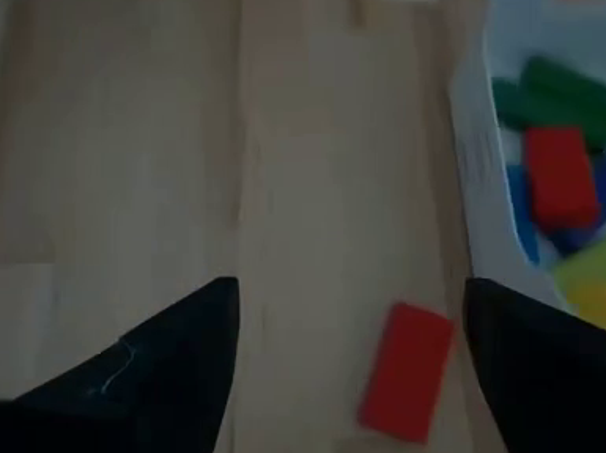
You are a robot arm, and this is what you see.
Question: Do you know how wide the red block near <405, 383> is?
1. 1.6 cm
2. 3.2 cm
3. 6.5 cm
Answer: 2

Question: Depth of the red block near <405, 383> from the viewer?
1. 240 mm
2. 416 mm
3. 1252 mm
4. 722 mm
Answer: 1

